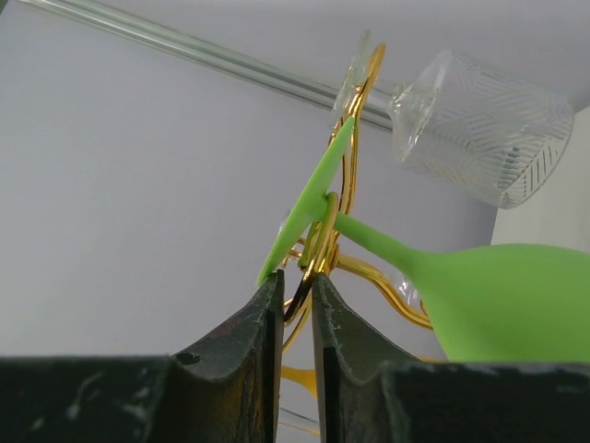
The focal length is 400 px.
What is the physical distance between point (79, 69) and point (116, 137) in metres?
0.140

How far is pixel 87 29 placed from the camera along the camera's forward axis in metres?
0.713

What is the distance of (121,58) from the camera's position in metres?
0.710

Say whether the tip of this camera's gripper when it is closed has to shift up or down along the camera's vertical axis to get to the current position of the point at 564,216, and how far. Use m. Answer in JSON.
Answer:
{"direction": "up", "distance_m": 0.028}

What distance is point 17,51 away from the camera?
695mm

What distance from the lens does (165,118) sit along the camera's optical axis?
0.698 meters

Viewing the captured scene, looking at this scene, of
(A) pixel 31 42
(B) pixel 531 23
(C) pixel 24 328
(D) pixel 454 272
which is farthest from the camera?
(A) pixel 31 42

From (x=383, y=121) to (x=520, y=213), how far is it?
0.284 meters

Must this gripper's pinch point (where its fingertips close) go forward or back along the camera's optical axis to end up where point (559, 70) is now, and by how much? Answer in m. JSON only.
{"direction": "forward", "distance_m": 0.355}

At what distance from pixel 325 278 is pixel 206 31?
66.6 centimetres

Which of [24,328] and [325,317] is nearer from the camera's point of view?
[325,317]

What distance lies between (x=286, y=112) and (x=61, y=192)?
15.74 inches

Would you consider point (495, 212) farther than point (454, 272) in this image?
Yes

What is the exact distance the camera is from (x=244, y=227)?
2.229ft

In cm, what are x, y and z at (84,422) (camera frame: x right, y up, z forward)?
(-1.6, -1.6, 3.1)

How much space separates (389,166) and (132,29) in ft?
1.690

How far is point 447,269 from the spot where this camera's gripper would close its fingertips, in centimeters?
5.4

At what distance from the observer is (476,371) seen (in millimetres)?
33

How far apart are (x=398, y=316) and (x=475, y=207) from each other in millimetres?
253

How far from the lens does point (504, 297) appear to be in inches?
5.05

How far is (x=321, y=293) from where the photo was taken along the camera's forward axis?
117mm

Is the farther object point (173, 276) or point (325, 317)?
point (173, 276)

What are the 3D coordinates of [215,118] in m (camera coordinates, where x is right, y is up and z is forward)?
(-0.139, 0.181, 0.707)

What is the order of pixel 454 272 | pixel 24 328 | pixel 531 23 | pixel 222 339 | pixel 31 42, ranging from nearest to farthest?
pixel 222 339 → pixel 454 272 → pixel 531 23 → pixel 24 328 → pixel 31 42

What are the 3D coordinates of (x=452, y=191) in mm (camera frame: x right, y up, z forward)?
(295, 56, 736)

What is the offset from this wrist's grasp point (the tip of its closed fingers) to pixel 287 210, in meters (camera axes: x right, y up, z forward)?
(-0.014, 0.040, 0.543)

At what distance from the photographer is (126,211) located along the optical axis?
66.4cm
